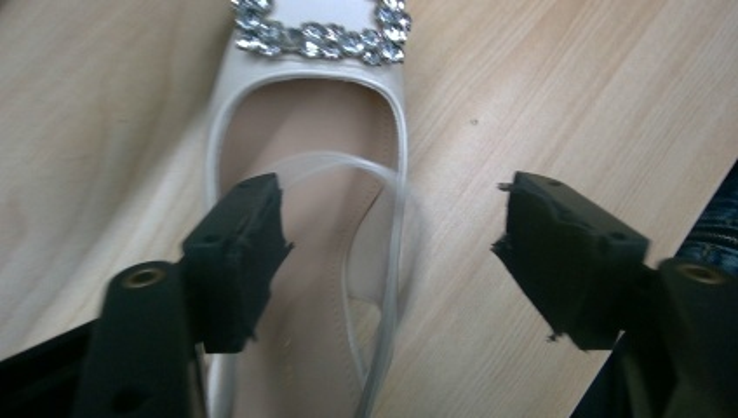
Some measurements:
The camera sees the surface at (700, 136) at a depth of 19.5 centimeters.
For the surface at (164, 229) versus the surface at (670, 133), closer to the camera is the surface at (164, 229).
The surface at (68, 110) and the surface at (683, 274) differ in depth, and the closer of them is the surface at (683, 274).
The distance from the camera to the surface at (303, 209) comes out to 15.8 centimeters.
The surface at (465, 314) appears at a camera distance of 17.7 centimeters.
